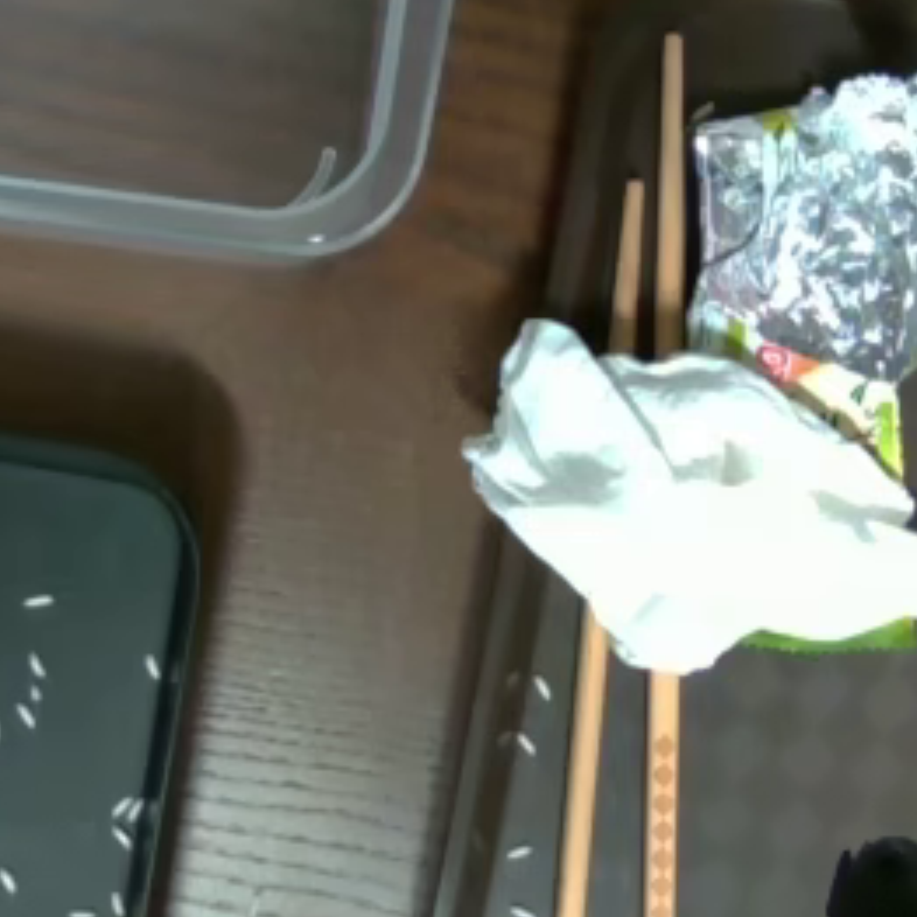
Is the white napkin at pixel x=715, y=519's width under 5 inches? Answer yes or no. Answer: Yes
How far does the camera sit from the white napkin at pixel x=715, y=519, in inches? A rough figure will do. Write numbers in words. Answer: Ten inches
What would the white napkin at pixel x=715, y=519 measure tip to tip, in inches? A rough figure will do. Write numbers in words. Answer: Four inches
